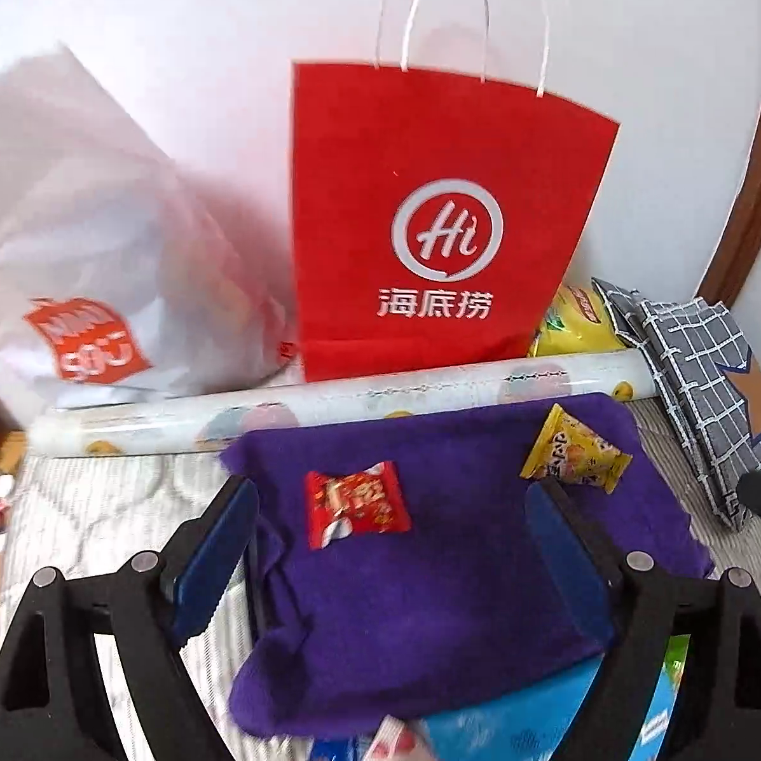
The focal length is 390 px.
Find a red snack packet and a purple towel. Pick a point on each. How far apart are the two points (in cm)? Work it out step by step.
Red snack packet: at (358, 504), depth ~ 25.1 cm
Purple towel: at (443, 616), depth ~ 22.2 cm
Gap across the image ~ 9.2 cm
Depth gap = 25.1 - 22.2 = 2.9 cm
Distance = sqrt(gap across the image**2 + depth gap**2) = sqrt(9.2**2 + 2.9**2) = 9.6 cm
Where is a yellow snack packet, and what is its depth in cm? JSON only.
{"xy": [570, 452], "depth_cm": 28.4}
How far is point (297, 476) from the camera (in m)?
0.273
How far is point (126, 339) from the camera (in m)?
0.229
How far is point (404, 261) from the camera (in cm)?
28.4
